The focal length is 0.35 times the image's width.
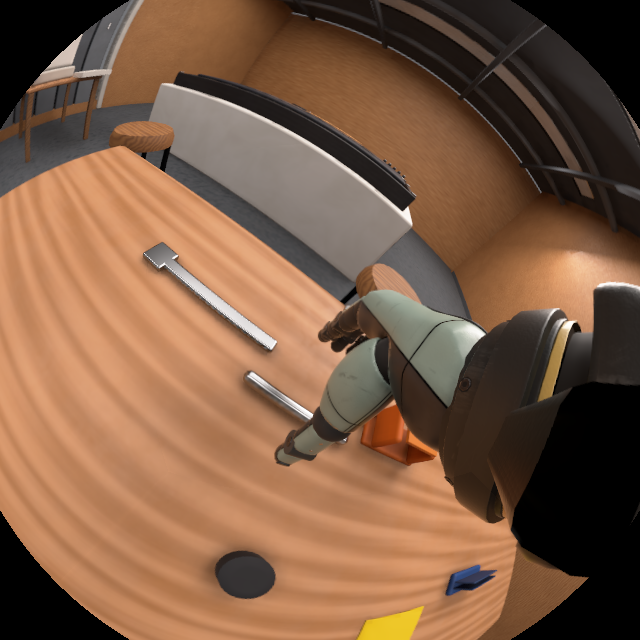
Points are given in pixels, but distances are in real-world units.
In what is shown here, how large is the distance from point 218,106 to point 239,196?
2.883 ft

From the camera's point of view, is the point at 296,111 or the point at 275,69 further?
the point at 275,69

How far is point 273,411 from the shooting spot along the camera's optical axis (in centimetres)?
20.2

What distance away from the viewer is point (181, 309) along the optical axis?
200 millimetres

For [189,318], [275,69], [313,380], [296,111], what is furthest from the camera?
[275,69]

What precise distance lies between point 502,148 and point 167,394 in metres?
6.633

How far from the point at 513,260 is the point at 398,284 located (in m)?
4.328

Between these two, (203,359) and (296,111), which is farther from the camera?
(296,111)

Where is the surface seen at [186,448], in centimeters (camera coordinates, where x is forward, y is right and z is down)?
(13.9, -10.8, 10.4)

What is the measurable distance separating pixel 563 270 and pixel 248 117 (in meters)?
4.524

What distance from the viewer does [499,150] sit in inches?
116.50

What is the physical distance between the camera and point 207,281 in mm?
236

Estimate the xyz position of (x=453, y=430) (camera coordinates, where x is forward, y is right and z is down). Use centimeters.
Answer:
(4.4, 3.3, 2.7)

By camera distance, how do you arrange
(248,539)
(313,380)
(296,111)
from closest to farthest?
(248,539)
(313,380)
(296,111)

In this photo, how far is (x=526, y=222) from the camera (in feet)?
10.463

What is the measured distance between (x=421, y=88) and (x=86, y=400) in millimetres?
6433

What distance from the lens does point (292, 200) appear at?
1528 mm

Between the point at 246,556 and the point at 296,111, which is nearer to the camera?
the point at 246,556

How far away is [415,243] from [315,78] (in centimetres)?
492.8

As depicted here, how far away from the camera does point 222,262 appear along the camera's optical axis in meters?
0.263

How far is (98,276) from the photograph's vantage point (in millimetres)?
152

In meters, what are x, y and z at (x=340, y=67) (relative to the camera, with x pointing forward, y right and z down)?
(2.858, 0.489, -6.024)

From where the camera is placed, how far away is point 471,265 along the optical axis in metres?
4.524
